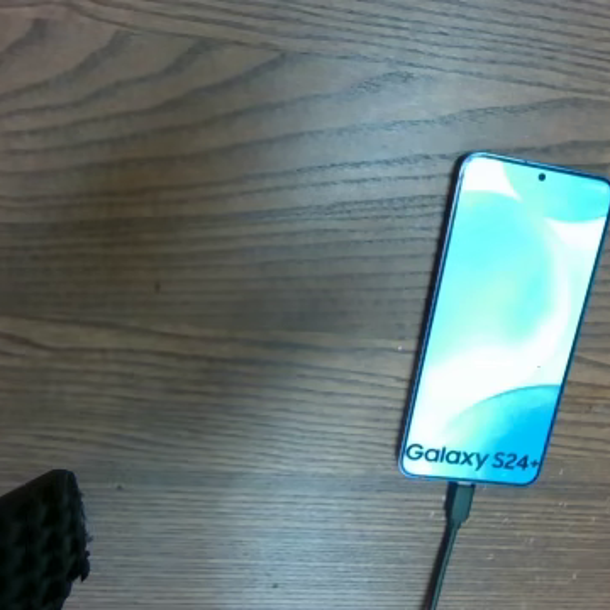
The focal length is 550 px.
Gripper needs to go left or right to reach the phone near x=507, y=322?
right
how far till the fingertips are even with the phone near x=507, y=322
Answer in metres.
0.159
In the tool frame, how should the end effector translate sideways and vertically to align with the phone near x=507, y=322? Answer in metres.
right: 0.073, down: 0.049
